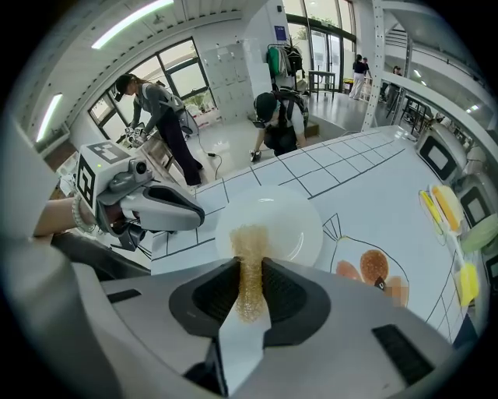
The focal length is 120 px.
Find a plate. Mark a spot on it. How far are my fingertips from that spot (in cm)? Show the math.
Where the fingertips would meet: at (244, 257), depth ≈ 10.7 cm
Plate: at (272, 221), depth ≈ 17.4 cm
Ahead = object depth - fingertip depth = 17.4 - 10.7 = 6.7 cm
Right of the fingertips ≈ 3.8 cm
Down from the fingertips ≈ -2.3 cm
Distance = √(ahead² + right² + down²) = √(6.7² + 3.8² + (-2.3)²) = 8.0 cm
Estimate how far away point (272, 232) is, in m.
0.17
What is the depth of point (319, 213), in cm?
16.6
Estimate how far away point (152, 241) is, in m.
0.20
